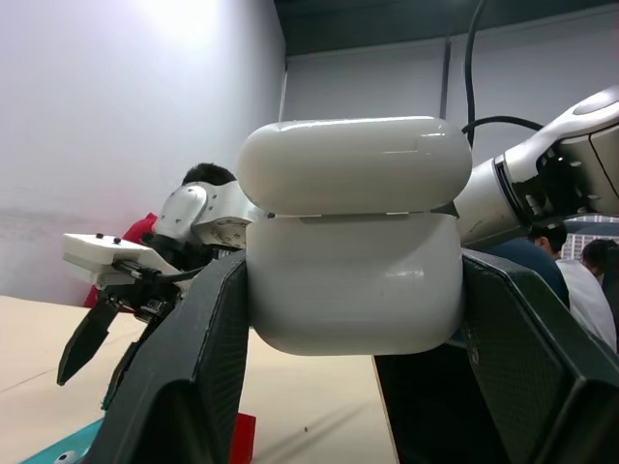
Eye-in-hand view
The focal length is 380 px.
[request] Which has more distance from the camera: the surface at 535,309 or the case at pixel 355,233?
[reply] case at pixel 355,233
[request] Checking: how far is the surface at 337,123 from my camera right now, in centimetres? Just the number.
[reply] 8.3
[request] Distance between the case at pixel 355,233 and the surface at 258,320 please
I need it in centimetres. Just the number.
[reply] 3.0
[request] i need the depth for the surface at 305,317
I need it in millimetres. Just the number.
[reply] 86
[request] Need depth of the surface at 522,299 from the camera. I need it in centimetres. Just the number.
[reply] 6.8
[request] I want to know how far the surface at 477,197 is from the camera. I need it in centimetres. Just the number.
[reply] 28.9
